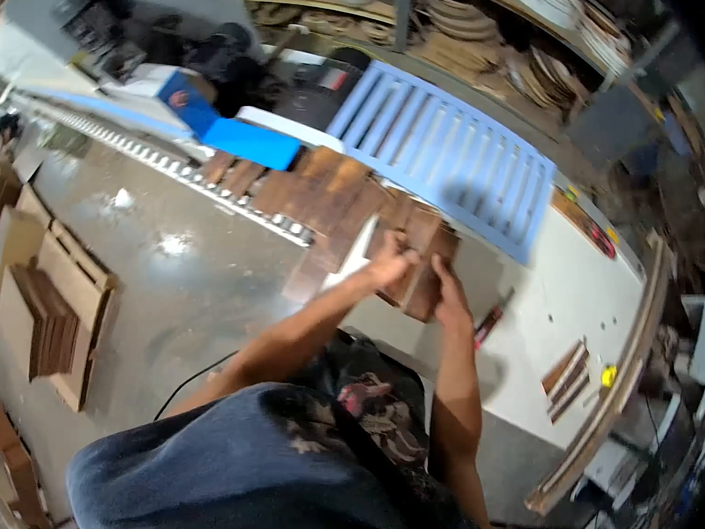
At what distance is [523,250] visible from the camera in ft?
2.133

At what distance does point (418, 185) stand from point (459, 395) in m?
0.475

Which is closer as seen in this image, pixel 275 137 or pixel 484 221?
pixel 275 137

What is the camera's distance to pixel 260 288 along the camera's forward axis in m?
1.461

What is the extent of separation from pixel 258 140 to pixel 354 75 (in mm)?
404

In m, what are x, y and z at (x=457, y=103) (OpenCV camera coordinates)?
(0.309, -0.452, 0.679)

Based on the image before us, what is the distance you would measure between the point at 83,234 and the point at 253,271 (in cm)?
190.0

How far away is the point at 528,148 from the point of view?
0.647 meters

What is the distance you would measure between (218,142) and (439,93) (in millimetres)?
599

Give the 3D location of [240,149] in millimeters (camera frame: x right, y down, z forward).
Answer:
(-246, -263, 572)

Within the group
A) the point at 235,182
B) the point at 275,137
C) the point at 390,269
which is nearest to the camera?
the point at 390,269

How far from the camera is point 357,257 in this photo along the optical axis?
2.146ft

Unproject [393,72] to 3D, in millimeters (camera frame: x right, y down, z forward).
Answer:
(129, -529, 659)

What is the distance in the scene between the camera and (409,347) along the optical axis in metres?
0.647

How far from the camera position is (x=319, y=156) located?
1.994ft

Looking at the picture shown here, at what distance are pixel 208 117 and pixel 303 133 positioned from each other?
0.242m

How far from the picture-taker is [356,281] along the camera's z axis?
46.4cm

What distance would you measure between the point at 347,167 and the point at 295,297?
32.8cm

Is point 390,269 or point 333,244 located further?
point 333,244

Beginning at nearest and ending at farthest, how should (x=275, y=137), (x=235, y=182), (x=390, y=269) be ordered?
(x=390, y=269), (x=275, y=137), (x=235, y=182)

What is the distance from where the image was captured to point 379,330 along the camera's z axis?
638mm

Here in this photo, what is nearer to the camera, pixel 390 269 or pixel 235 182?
pixel 390 269

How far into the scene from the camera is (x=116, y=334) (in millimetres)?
1354
